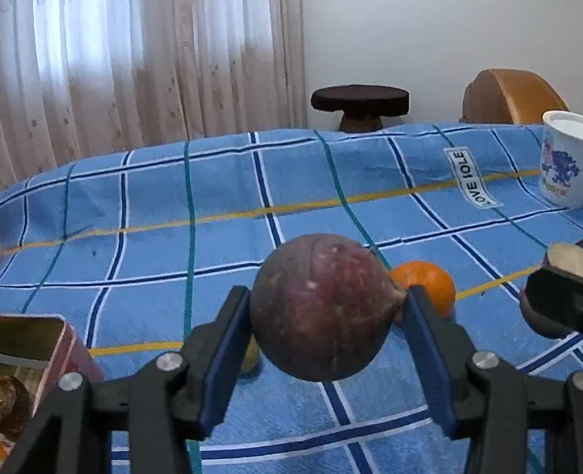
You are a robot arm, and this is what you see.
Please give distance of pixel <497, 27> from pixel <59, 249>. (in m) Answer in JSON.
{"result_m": 2.576}
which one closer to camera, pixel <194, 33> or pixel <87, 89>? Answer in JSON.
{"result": "pixel <87, 89>"}
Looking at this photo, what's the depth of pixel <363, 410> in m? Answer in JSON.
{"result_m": 0.166}
